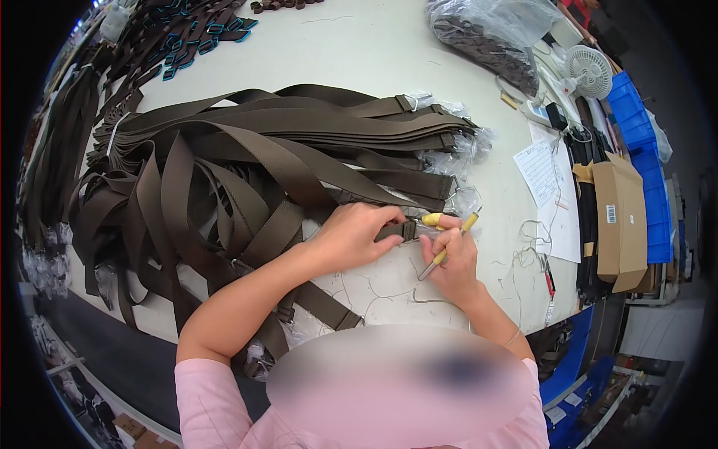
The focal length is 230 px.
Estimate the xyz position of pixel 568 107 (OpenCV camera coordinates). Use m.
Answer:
(0.776, -0.451, 0.525)

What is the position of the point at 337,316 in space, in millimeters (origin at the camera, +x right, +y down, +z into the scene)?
(-43, 135, 319)

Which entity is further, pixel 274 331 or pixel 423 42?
pixel 423 42

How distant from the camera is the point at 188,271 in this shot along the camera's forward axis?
11.22 inches

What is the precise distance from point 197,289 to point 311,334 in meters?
0.201

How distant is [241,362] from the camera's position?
10.20 inches

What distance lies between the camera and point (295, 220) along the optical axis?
0.288 meters

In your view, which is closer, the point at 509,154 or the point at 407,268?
the point at 407,268

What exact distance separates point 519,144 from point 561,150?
0.228m

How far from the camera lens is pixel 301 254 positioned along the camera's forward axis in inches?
10.57

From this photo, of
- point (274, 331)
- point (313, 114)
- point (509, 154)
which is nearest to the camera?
point (274, 331)

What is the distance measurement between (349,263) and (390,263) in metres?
0.092

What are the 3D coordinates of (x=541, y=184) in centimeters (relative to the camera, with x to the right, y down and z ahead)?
(43.5, -10.1, 44.3)

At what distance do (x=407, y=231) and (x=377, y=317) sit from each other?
139mm

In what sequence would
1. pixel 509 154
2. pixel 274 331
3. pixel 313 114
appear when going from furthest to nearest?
pixel 509 154 → pixel 313 114 → pixel 274 331

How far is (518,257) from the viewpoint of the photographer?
39.5cm

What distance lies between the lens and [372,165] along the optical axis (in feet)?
1.181

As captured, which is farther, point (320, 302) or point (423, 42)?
point (423, 42)

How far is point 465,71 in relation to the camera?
45.5 centimetres

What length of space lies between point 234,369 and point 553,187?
79.5 centimetres

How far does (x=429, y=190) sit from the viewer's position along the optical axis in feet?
1.170

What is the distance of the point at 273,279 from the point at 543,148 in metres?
0.700

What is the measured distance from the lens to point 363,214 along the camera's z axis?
0.282 metres
